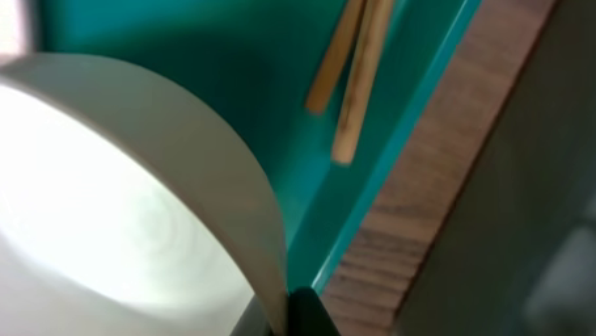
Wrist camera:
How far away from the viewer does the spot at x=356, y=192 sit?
145 mm
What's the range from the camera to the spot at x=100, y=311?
141 mm
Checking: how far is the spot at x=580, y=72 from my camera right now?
119 mm
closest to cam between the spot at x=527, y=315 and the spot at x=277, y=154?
the spot at x=527, y=315
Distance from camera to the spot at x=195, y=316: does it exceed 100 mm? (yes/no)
yes
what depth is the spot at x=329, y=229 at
154 mm
